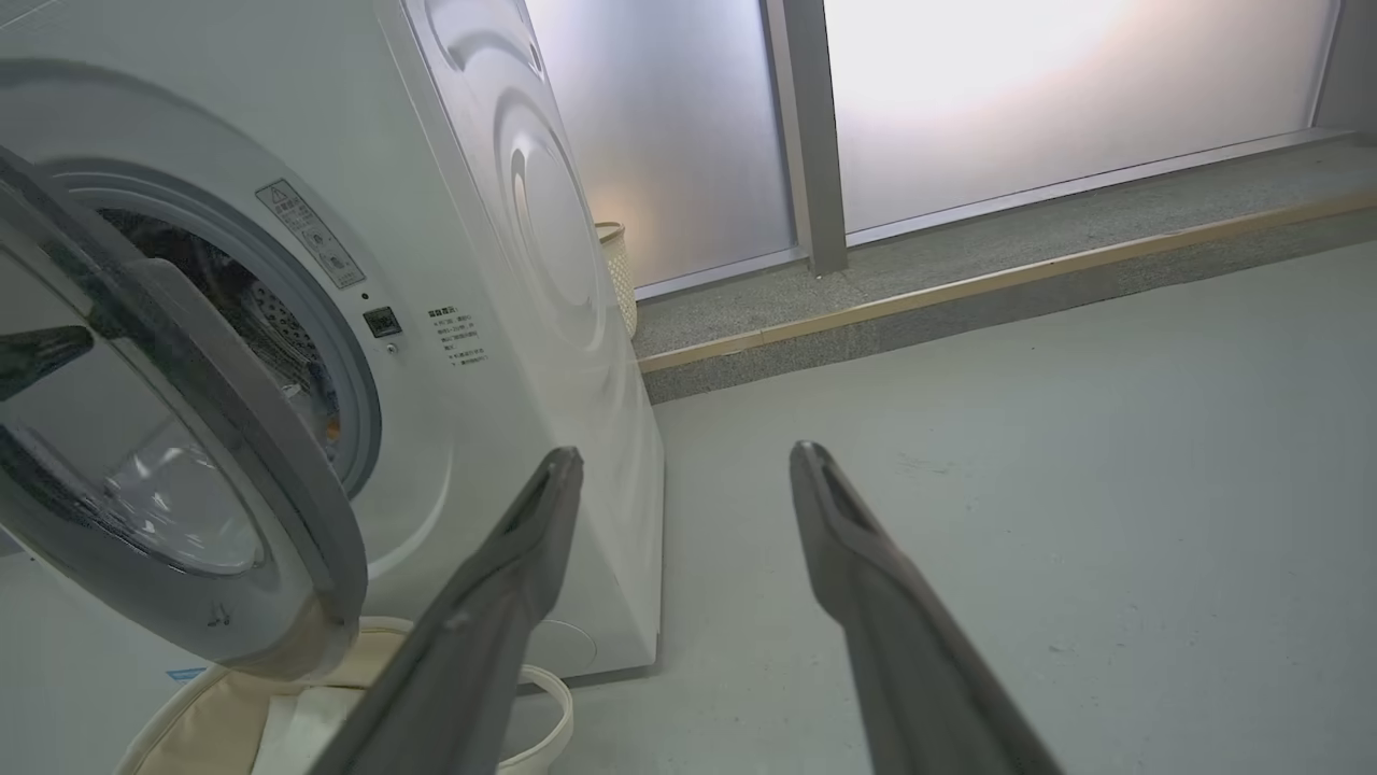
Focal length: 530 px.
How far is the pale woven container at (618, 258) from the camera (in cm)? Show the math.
True span ≈ 22.3 cm
Edge pixels: (608, 222), (636, 316)
Apparent span = sqrt((636 - 608)^2 + (316 - 222)^2) = 98 px
Distance = focal length * true span / apparent span = 530 * 22.3 / 98 = 120.6 cm
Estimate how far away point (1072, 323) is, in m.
1.125
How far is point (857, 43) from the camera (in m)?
1.216
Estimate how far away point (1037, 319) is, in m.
1.179
